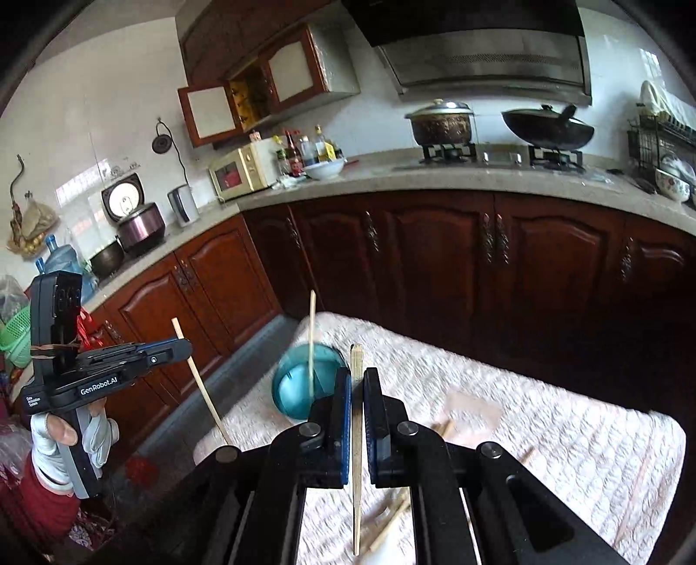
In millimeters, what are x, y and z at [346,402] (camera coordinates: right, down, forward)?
(-2, 34, 94)

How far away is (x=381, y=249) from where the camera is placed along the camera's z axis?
0.93 m

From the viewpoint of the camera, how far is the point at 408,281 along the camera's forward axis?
0.95 m

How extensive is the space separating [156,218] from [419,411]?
133.8cm

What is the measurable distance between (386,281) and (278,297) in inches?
31.69

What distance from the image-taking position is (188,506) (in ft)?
0.14

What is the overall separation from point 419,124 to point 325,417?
95.4 cm

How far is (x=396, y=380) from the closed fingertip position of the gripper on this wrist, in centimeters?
35.1

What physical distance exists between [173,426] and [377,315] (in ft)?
4.13

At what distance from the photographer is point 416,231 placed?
80.5 cm

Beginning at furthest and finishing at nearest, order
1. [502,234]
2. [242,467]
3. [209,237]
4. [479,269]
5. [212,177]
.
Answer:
[212,177] → [209,237] → [479,269] → [502,234] → [242,467]

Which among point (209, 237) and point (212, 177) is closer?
point (209, 237)

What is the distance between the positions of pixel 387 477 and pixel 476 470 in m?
0.03

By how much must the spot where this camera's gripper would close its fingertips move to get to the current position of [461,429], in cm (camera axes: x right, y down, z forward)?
(17.1, 15.1, 23.0)

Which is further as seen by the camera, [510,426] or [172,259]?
[172,259]

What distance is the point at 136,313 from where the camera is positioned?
0.92 metres

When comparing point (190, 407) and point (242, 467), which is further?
point (190, 407)

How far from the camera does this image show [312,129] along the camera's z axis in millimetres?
1342

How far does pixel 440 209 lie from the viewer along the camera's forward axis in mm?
714

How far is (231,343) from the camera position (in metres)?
1.39

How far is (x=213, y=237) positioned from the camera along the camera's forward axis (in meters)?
1.17

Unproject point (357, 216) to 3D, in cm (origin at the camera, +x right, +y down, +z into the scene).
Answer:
(2.5, -32.4, 89.9)

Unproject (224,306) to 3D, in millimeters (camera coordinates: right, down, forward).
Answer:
(-667, -11, 1307)

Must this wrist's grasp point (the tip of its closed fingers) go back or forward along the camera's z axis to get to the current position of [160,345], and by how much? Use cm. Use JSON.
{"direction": "forward", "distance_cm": 5.7}

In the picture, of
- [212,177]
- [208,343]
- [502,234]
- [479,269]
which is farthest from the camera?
[212,177]

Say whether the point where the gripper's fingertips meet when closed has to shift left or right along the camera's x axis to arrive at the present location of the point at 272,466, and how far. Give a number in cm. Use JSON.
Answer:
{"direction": "left", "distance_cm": 2.2}

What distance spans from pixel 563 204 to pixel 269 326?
1.56 metres
